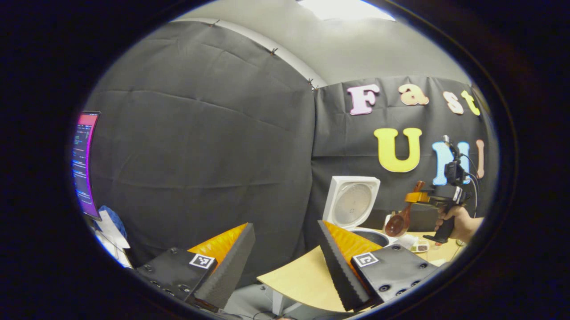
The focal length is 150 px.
In camera coordinates, the point at x=404, y=179 has a depth of 69 centimeters.
The distance from the camera to the point at x=337, y=116 comes out to 116 centimeters.
The range from the camera to the point at x=184, y=150 is 46 centimeters.
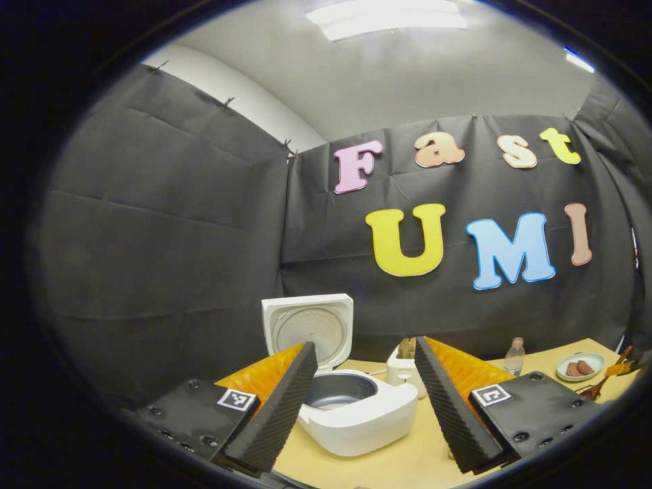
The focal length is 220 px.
In camera coordinates, the point at x=364, y=101 has a depth of 210 centimeters.
The distance from the camera to the point at x=445, y=295 comes out to 75 centimeters.
The range from the camera to the point at x=244, y=225 is 108 centimeters.
